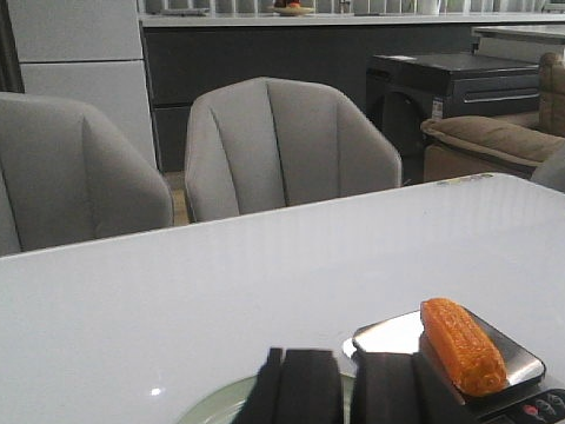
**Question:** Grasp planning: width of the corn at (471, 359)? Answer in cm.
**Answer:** 4.4 centimeters

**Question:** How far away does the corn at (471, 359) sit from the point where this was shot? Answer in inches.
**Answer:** 18.2 inches

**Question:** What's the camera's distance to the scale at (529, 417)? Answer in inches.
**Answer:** 18.8 inches

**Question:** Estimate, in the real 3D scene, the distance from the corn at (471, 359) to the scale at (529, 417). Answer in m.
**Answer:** 0.073 meters

